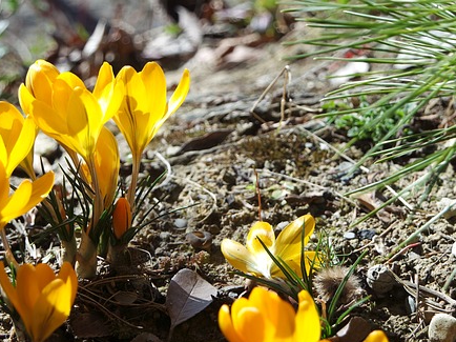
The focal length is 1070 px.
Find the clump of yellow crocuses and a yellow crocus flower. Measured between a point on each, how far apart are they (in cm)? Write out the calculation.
Clump of yellow crocuses: at (92, 136), depth ≈ 40.4 cm
Yellow crocus flower: at (145, 109), depth ≈ 42.0 cm
Gap across the image ≈ 2.2 cm
Depth gap = 42.0 − 40.4 = 1.6 cm
Distance = √(gap across the image² + depth gap²) = √(2.2² + 1.6²) = 2.7 cm
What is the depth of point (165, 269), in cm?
46.4
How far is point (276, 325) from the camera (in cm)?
35.5
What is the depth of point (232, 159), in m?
0.550
